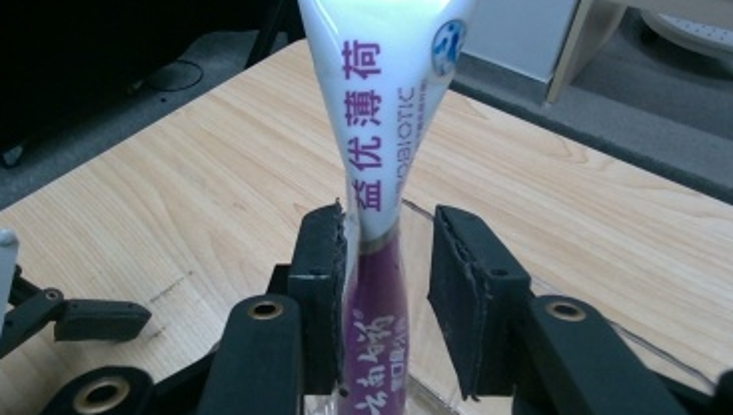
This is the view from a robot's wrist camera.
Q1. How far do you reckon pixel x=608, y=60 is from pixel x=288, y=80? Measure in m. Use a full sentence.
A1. Pixel x=608, y=60 and pixel x=288, y=80 are 1.48 m apart.

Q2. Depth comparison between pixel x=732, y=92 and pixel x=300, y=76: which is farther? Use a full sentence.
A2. Of pixel x=732, y=92 and pixel x=300, y=76, the one sitting further away is pixel x=732, y=92.

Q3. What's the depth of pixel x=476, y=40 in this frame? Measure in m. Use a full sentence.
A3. Seen from the camera, pixel x=476, y=40 lies at a depth of 1.38 m.

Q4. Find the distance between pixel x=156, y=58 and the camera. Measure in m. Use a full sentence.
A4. Relative to the camera, pixel x=156, y=58 sits at a depth of 1.43 m.

